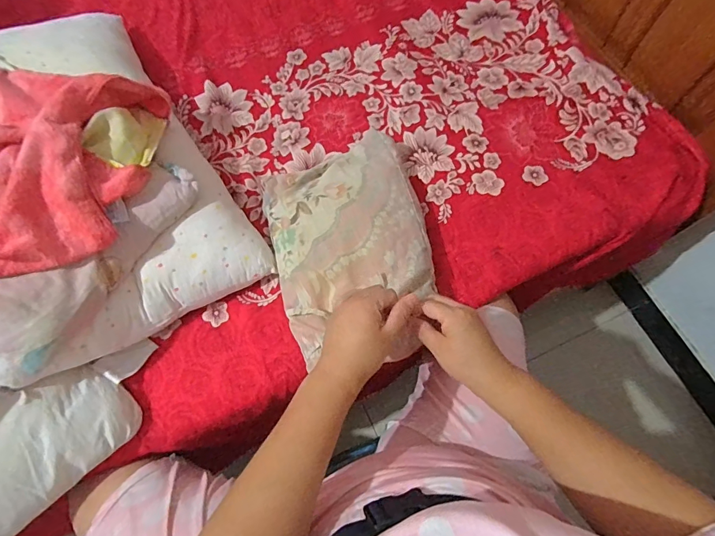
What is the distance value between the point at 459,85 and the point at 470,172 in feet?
0.653

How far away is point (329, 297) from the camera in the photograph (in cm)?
58.3

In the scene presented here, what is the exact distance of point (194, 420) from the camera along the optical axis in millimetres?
586

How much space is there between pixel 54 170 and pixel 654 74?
0.968m

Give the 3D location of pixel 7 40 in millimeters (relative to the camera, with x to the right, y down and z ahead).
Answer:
(-558, -363, 648)

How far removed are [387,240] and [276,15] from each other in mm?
601

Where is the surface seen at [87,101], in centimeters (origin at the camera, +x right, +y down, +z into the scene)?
(-36.3, -22.4, 54.7)

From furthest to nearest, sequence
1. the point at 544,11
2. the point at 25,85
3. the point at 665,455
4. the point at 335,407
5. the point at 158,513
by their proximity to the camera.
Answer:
the point at 665,455, the point at 544,11, the point at 25,85, the point at 158,513, the point at 335,407

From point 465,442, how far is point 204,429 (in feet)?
1.205

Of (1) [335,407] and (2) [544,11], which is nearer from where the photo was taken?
(1) [335,407]

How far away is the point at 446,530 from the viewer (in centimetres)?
29.9

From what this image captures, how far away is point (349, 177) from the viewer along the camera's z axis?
65.6cm

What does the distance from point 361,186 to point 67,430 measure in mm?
519

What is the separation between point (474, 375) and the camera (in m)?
0.427

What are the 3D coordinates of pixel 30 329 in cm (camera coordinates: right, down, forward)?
(-37.8, 7.2, 47.1)

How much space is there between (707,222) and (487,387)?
2.578ft

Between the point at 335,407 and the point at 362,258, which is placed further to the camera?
the point at 362,258

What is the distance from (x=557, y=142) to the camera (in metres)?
0.737

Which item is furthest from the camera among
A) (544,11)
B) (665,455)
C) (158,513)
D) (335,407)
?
(665,455)

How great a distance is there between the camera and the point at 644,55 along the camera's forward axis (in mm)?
735

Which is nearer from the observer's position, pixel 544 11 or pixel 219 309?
pixel 219 309

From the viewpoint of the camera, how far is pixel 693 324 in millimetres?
982

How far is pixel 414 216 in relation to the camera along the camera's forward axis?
63.5 cm
